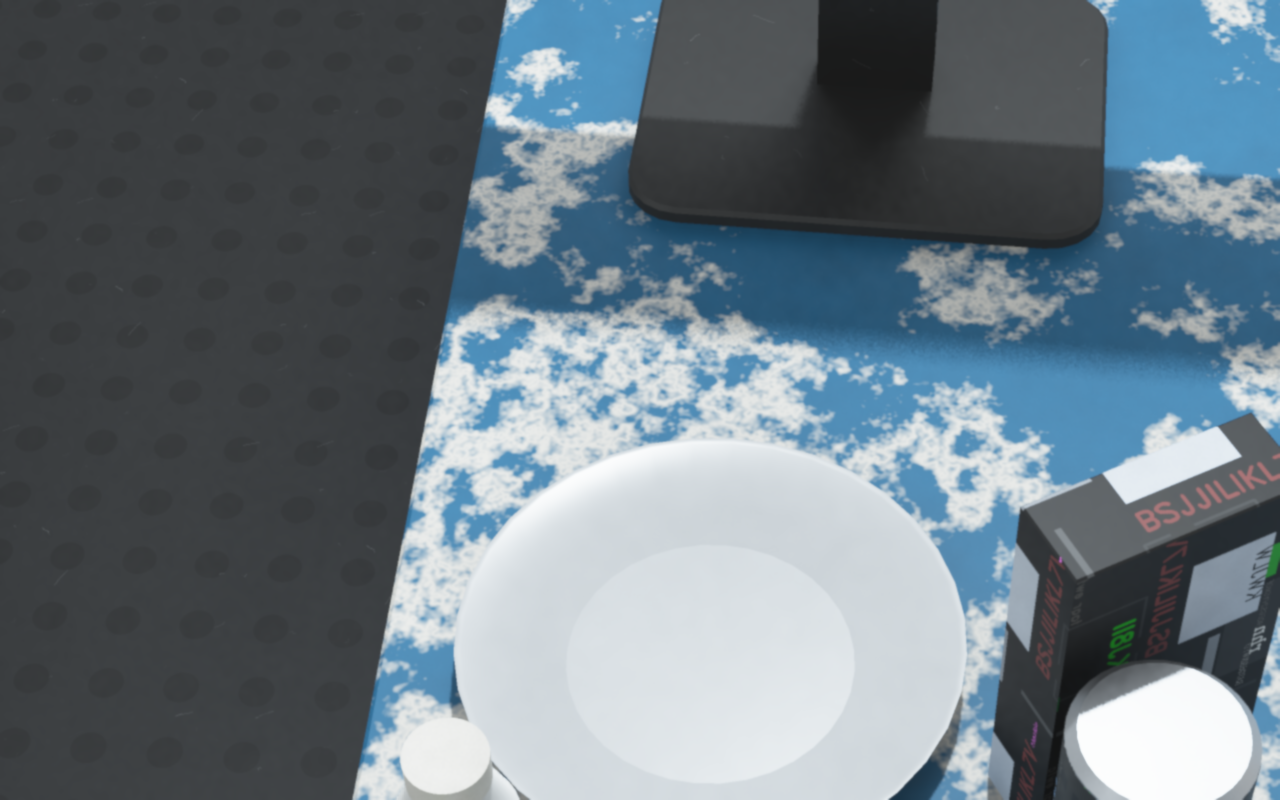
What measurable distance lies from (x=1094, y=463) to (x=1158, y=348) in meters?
0.073

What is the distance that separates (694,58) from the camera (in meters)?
1.271

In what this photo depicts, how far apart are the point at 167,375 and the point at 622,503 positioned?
0.992m

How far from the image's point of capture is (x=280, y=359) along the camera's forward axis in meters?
2.021

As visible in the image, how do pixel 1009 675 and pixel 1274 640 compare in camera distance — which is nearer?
pixel 1009 675

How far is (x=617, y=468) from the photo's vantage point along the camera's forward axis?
1095mm

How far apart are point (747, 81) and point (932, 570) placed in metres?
0.309

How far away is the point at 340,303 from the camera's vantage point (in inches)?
80.96

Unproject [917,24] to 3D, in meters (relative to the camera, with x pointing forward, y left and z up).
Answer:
(1.219, -0.129, 0.175)

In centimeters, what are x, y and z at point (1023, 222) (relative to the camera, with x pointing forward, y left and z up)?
(119.1, -17.5, 8.1)

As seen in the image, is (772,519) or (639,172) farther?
(639,172)

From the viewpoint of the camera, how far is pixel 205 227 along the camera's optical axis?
2.116m

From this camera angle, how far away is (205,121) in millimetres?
2197

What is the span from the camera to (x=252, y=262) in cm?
208.9

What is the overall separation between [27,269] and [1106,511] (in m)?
1.381

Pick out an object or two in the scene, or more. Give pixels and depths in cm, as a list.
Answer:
- box [1138, 587]: 88.4 cm

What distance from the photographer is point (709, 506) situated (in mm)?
1092
